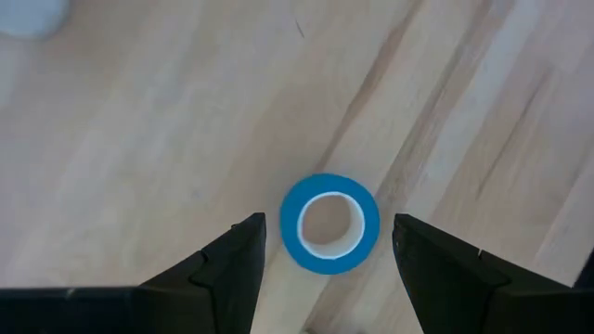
[INFO] 3D dist the blue tape roll seen at (330, 223) to pixel (15, 253): 20.0 centimeters
[INFO] pixel (100, 290) compared to the blue tape roll seen at (330, 223), nearer: Pixel (100, 290)
[INFO] closer to camera (pixel (541, 257) vs pixel (15, 253)): Pixel (15, 253)
[INFO] pixel (250, 199)/pixel (445, 248) closer to camera: Pixel (445, 248)
[INFO] estimated depth of pixel (155, 105): 19.0 centimeters
[INFO] measured depth of pixel (364, 174): 21.1 centimeters
[INFO] d(pixel (155, 105), pixel (364, 174)): 14.5 centimeters
[INFO] dist pixel (541, 257) to pixel (445, 248): 22.5 centimeters
